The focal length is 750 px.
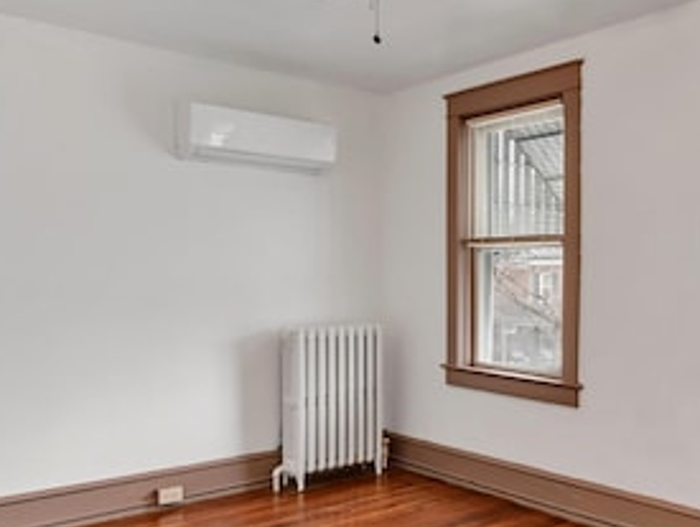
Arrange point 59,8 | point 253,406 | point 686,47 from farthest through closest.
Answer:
point 253,406, point 59,8, point 686,47

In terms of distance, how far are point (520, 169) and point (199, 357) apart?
2.21 metres

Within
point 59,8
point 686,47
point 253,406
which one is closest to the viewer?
point 686,47

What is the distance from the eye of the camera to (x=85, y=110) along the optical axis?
172 inches

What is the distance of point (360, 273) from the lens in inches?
208

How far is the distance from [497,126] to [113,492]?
302 centimetres

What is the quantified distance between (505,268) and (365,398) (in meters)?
1.26

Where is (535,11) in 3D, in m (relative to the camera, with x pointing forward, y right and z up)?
(3.56, 0.92, 1.23)

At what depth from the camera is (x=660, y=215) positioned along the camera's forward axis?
3390mm

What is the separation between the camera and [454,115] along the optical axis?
4.73 metres

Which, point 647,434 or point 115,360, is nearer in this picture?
point 647,434

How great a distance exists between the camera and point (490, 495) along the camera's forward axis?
4352mm

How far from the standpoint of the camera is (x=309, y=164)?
4879 millimetres

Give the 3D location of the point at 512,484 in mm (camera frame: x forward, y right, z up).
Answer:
(4217, 956, -1290)

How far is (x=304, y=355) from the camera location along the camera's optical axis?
471cm

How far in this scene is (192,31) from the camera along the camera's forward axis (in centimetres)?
424

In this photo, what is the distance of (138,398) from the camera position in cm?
449

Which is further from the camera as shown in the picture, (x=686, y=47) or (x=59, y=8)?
(x=59, y=8)

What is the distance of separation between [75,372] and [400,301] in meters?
1.99

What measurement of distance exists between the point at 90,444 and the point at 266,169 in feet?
6.04

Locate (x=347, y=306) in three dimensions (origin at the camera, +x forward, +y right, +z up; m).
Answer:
(5.25, 0.02, -0.30)

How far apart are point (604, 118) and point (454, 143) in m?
1.22

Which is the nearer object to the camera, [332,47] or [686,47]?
[686,47]
